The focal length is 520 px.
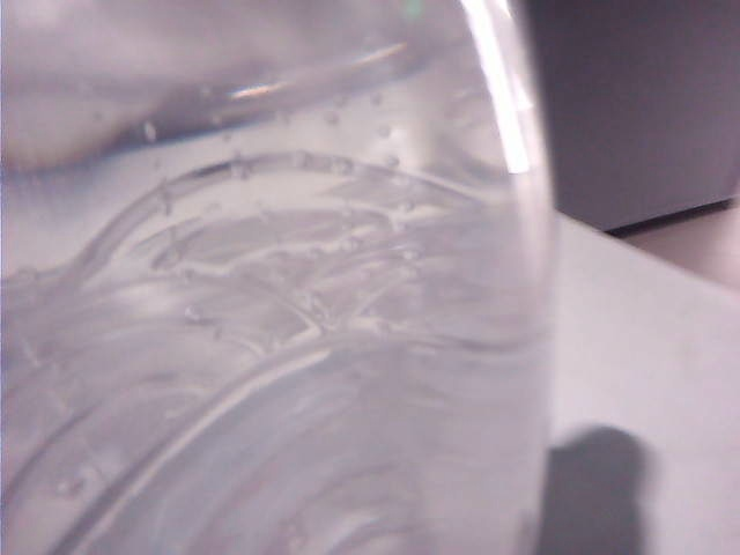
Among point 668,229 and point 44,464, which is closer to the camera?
point 44,464

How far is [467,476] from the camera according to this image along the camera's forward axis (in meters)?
0.213

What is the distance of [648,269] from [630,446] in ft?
0.513

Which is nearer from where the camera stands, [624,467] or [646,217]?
[624,467]

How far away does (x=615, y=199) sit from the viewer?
170.7 centimetres

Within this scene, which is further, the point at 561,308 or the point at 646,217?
the point at 646,217

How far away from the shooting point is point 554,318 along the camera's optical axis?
11.95 inches

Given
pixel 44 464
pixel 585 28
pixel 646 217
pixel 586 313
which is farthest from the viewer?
pixel 646 217

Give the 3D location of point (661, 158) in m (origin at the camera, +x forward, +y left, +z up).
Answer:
(1.679, -0.906, 0.371)

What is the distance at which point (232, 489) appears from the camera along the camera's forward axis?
20.7 cm

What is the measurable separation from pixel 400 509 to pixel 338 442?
0.039 meters

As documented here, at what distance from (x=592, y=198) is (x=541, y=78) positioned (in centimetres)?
49.8

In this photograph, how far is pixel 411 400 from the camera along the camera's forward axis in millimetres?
244

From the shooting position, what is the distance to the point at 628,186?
169.4 cm

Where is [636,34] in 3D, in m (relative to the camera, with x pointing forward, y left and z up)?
(1.363, -0.671, 0.624)

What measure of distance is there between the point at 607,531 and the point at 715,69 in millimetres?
1765

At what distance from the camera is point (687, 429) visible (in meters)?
0.239

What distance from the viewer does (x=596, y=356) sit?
10.99 inches

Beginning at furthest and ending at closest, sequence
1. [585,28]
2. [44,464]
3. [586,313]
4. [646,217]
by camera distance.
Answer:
[646,217]
[585,28]
[586,313]
[44,464]

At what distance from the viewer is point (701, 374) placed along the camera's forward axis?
269 millimetres

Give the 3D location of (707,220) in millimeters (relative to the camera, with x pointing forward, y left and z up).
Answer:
(1962, -1227, 206)

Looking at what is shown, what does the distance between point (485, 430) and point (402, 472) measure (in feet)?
0.140

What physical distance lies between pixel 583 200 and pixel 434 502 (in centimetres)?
160.2
